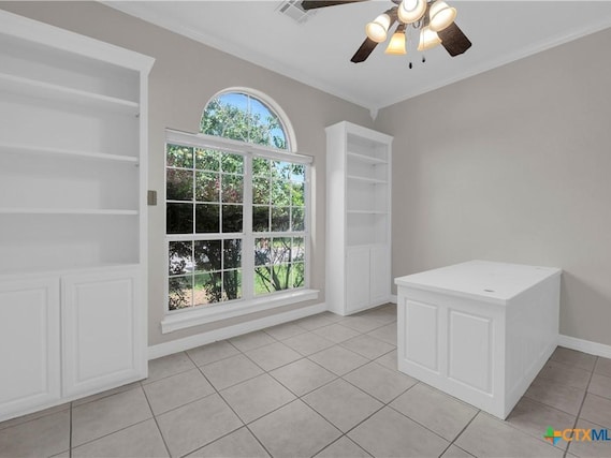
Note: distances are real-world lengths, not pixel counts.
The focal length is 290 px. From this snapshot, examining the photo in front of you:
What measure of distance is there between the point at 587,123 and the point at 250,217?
11.2ft

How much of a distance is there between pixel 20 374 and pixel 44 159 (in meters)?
1.43

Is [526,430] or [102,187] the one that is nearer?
[526,430]

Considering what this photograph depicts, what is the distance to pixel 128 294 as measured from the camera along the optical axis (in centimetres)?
207

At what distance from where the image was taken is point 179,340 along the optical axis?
2.62m

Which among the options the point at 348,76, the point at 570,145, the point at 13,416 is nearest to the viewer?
the point at 13,416

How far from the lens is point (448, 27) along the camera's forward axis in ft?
5.78

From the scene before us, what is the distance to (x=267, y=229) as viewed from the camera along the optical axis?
11.3 feet

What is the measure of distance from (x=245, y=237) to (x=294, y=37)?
2114 millimetres

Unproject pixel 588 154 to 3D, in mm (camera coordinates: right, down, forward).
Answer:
(2655, -696, 2847)

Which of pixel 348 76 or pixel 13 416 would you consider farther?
pixel 348 76

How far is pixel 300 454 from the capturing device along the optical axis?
1511 millimetres

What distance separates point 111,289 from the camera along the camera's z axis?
6.55 feet

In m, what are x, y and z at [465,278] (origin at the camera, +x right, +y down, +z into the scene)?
(1.30, 0.40, 2.41)

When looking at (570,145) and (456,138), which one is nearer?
(570,145)

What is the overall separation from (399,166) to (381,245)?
1.18 metres

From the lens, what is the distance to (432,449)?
157 cm

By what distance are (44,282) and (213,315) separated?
138cm

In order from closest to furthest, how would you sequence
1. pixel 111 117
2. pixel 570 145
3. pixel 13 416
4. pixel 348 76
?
1. pixel 13 416
2. pixel 111 117
3. pixel 570 145
4. pixel 348 76

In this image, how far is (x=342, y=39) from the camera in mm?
2905

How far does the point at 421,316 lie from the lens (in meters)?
2.19

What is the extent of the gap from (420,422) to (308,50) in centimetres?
343

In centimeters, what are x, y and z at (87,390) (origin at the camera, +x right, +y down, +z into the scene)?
(-152, 113, 191)
